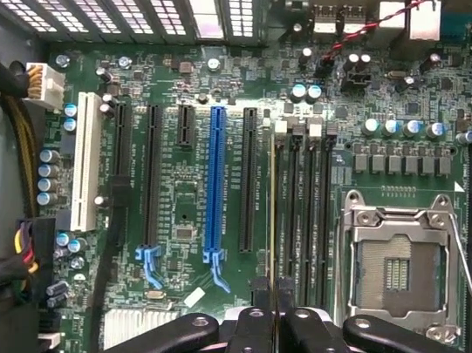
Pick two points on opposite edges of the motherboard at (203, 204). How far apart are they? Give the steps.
Real size ≈ 27.4 cm
Edges: (42, 205), (468, 204)
Size in pixels = √((468 − 42)² + (205 − 204)²) = 426 px
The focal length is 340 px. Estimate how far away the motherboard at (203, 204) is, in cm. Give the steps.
Distance from the camera = focal length × real size / size in pixels = 340 × 27.4 / 426 = 21.9 cm
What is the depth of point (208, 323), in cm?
10.0
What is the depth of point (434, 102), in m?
0.219
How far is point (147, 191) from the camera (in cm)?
21.3
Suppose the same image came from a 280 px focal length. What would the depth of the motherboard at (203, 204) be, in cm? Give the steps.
Distance from the camera = focal length × real size / size in pixels = 280 × 27.4 / 426 = 18.0 cm
